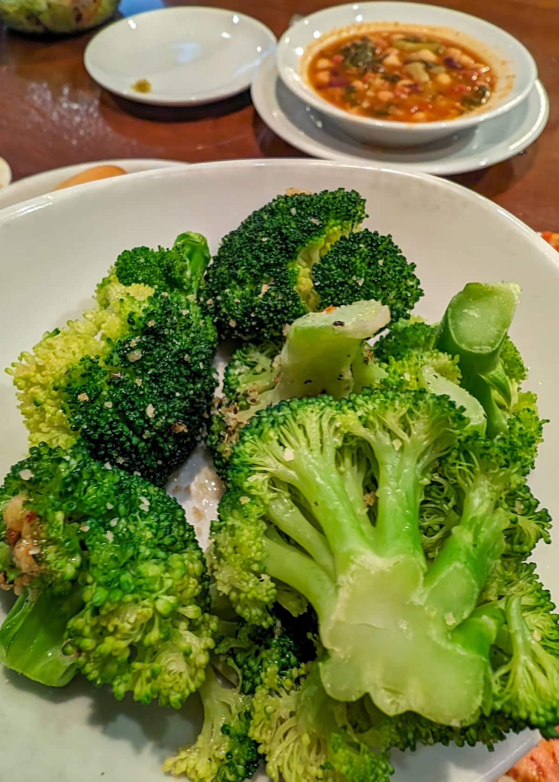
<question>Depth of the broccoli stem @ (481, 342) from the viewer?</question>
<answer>I'd say 20.3 cm.</answer>
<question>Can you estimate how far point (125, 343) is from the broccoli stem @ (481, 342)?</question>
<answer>approx 10.5 cm</answer>
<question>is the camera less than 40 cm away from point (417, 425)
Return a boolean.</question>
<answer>true</answer>
